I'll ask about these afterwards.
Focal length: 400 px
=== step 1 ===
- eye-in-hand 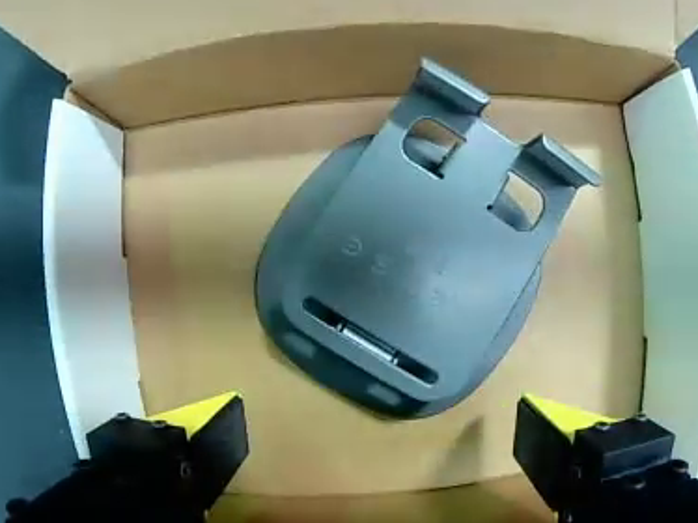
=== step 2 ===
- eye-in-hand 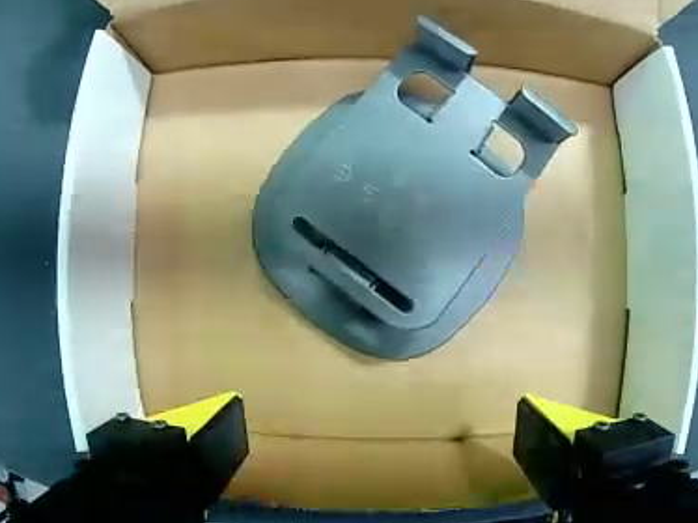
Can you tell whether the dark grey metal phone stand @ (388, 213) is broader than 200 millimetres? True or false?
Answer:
False
